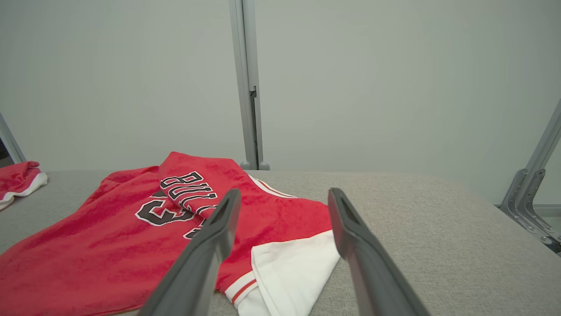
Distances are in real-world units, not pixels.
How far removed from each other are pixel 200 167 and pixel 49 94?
855 millimetres

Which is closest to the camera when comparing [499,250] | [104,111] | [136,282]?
[136,282]

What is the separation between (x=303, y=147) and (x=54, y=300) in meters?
0.697

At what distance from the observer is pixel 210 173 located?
35.4 centimetres

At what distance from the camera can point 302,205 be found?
0.293 m

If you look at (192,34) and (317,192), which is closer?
(317,192)

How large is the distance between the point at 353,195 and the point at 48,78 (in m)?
1.081

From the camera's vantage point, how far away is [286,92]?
2.298 feet

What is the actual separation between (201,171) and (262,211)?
0.141 metres

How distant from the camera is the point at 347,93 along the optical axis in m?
0.686

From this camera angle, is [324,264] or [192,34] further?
[192,34]

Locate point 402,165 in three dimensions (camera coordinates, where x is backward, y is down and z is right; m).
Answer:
(-0.782, -0.038, 0.445)

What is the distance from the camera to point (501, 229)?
0.977 ft

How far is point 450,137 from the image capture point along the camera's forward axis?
2.373 feet

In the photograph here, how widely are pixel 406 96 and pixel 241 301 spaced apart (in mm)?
747

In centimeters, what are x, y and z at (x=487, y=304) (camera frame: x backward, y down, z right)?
(-19.5, 12.3, 19.8)

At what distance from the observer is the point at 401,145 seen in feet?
2.457

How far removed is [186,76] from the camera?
69.5 cm

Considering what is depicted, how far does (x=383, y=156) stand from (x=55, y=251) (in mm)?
838

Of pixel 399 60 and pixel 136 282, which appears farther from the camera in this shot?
pixel 399 60

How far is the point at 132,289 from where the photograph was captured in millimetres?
197

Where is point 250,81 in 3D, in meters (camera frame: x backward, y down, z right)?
(-0.697, -0.304, -0.097)

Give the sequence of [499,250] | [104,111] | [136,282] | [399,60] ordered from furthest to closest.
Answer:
[104,111] > [399,60] > [499,250] > [136,282]
